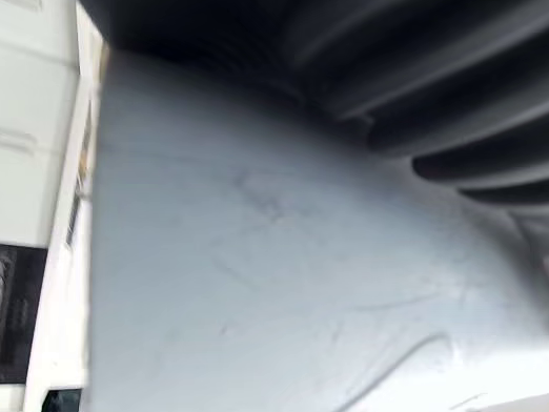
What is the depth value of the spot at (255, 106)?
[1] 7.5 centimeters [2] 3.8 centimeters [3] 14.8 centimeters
1
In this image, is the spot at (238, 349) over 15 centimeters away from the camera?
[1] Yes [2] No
2
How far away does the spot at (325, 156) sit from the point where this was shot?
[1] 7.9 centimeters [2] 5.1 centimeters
1
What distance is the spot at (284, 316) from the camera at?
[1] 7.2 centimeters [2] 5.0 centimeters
1
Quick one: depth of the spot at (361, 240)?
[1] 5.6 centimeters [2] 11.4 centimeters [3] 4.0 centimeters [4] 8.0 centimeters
4
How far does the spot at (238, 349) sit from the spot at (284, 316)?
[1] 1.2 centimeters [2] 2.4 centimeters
1
